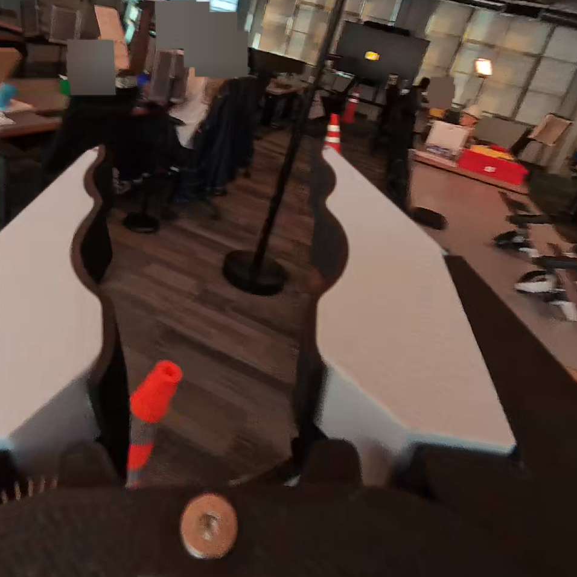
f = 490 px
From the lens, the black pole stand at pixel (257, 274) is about 2.73 m away.
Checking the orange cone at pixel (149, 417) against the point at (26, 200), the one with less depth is the orange cone at pixel (149, 417).
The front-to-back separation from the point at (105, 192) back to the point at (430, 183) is 2.87 m.
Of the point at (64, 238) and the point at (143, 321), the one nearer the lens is the point at (64, 238).
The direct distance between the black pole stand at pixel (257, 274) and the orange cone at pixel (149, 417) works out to 1.81 m.
